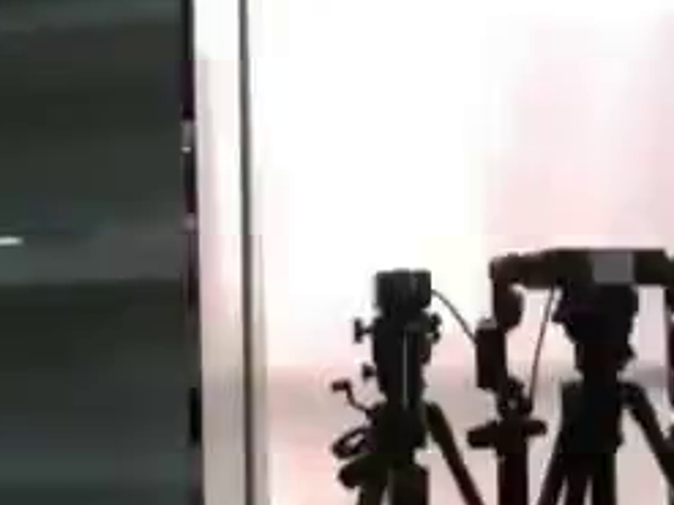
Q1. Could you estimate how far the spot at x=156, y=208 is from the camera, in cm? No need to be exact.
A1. ~152 cm.

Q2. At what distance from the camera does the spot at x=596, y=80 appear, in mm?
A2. ~1726 mm.

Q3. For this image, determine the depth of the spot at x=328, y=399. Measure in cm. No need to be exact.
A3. ~151 cm.

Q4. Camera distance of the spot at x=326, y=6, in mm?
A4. ~1727 mm.

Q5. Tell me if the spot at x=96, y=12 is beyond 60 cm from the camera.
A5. Yes.

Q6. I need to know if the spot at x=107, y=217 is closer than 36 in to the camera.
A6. No.

